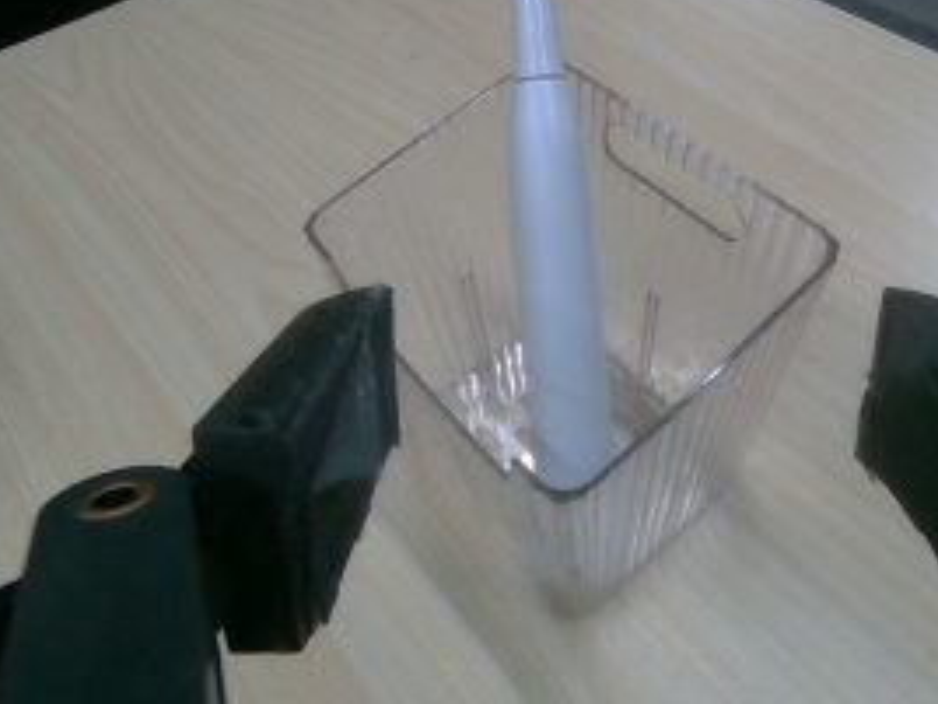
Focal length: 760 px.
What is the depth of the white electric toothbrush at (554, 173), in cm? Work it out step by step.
Real span ≈ 2.1 cm
Edge pixels: (514, 177), (587, 171)
Span in pixels = √((587 − 514)² + (177 − 171)²) = 73 px
Distance from the camera = focal length × real span ÷ span in pixels = 760 × 2.1 ÷ 73 = 21.9 cm
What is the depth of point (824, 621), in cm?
23.4
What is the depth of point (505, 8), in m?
0.457
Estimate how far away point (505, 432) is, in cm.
27.7
